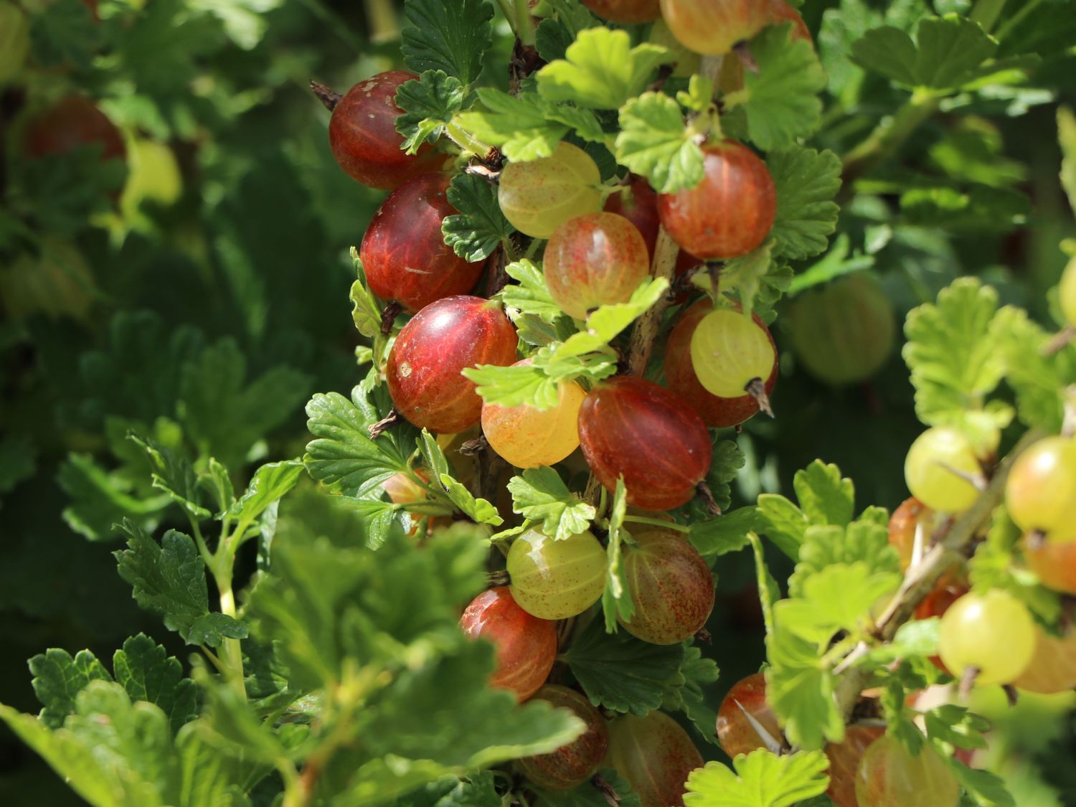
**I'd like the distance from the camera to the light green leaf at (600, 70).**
About 258 millimeters.

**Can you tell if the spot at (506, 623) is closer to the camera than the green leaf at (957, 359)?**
No.

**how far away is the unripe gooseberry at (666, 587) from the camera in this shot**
About 280 millimeters.

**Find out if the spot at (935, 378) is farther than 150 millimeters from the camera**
Yes.

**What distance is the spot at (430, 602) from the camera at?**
About 228 millimeters.

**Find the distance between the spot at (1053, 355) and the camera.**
About 239 millimeters.

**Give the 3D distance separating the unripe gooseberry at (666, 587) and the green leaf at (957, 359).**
About 64 millimeters.

